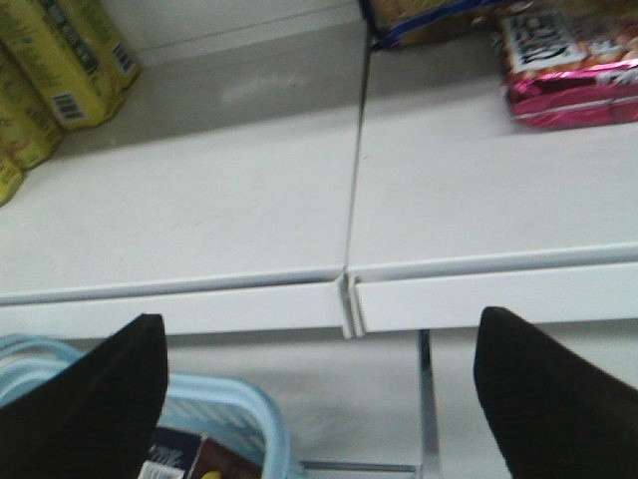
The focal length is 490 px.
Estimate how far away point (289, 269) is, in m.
0.28
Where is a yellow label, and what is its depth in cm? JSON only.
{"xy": [61, 65], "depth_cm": 44.9}
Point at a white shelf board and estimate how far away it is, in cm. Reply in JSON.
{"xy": [213, 187], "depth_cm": 35.7}
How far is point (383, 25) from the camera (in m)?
0.42
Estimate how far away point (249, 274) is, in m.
0.28
